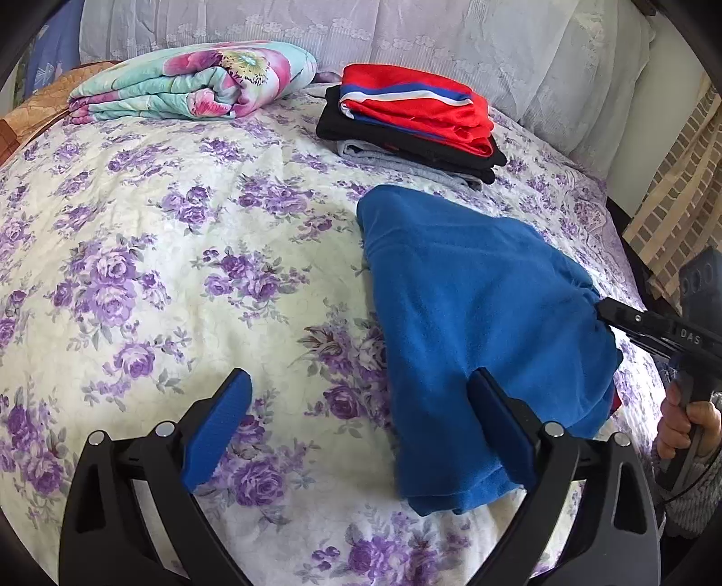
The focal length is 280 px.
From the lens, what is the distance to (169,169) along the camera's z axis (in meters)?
0.178

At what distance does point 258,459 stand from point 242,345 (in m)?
0.055

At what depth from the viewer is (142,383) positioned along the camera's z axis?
90 mm

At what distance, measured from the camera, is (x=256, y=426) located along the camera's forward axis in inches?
4.12

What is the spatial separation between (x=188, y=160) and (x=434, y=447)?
0.277 metres

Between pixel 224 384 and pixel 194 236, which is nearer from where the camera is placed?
pixel 224 384

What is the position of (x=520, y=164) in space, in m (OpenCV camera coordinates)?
(0.402, -0.326, 0.546)

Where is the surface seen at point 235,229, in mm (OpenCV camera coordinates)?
(-85, -46, 176)

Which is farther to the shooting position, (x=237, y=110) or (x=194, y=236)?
(x=237, y=110)

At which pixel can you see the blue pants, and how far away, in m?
(474,316), 0.124 m

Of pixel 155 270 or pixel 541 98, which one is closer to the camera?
pixel 155 270

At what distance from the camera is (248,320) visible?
0.445ft

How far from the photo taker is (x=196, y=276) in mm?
139

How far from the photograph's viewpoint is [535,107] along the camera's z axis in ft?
1.752

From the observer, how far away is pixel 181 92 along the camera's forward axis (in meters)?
0.256

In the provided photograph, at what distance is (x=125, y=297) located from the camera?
104 mm

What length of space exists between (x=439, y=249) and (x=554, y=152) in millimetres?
860

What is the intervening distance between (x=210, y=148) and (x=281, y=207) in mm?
119
